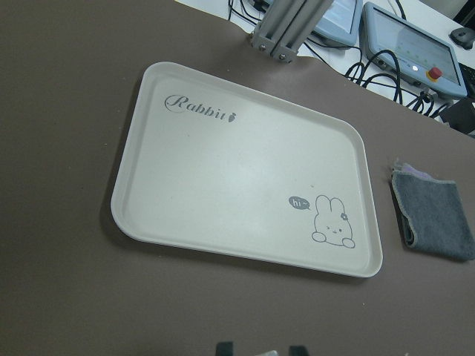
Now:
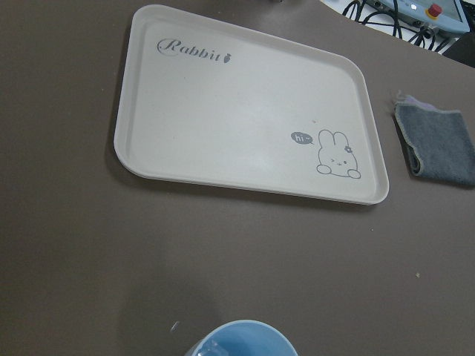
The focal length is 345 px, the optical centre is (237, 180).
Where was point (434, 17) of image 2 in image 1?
[434, 79]
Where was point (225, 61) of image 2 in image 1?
[229, 121]
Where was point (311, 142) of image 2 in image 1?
[308, 207]
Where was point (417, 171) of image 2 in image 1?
[411, 243]
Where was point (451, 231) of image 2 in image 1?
[441, 307]
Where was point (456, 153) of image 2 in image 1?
[450, 226]
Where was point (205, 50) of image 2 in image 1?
[211, 109]
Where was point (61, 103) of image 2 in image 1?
[62, 156]
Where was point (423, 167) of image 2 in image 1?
[417, 239]
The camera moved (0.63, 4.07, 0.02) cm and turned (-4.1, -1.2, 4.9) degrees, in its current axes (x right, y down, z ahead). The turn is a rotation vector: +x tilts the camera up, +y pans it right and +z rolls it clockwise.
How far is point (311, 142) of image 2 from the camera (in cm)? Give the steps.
Same point in image 1: (308, 207)
Lens distortion: small
Corrected for the turn = (308, 207) rotated by (4.1, 1.2, -4.9) degrees = (316, 176)
Disparity in y = 176 − 142 = 34 px
Pixels from centre = 176 − 180 = -4 px
Depth = (focal length × move down − pixels from centre × move ahead) ÷ disparity = (345 × 4.07 − (-4) × 0.02) ÷ 34 = (1404.15 − (-0.08)) ÷ 34 = 1404.23 ÷ 34 = 41.3 cm
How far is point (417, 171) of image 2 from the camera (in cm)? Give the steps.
Same point in image 1: (411, 243)
Lens distortion: small
Corrected for the turn = (411, 243) rotated by (4.1, 1.2, -4.9) degrees = (422, 203)
Disparity in y = 203 − 171 = 32 px
Pixels from centre = 203 − 180 = 23 px
Depth = (focal length × move down − pixels from centre × move ahead) ÷ disparity = (345 × 4.07 − 23 × 0.02) ÷ 32 = (1404.15 − 0.46) ÷ 32 = 1403.69 ÷ 32 = 43.9 cm
